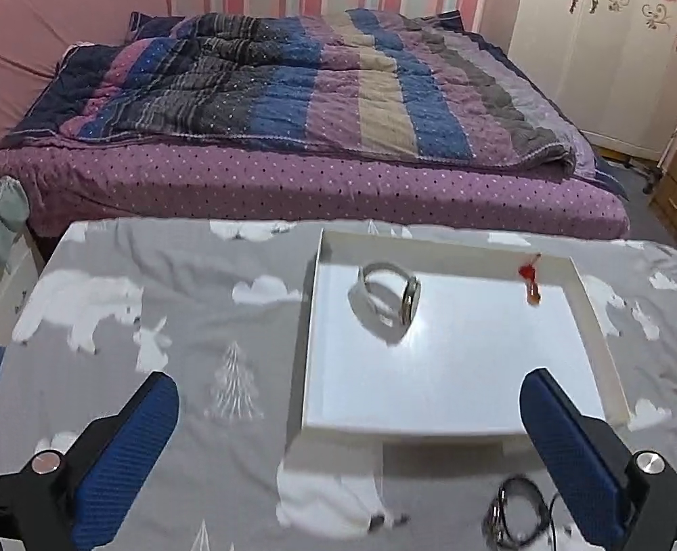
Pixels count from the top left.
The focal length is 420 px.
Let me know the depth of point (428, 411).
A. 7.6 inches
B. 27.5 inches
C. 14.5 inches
C
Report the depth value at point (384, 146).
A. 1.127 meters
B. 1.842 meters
A
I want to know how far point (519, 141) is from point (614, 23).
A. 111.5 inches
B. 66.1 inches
B
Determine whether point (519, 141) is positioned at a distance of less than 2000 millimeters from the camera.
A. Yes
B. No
A
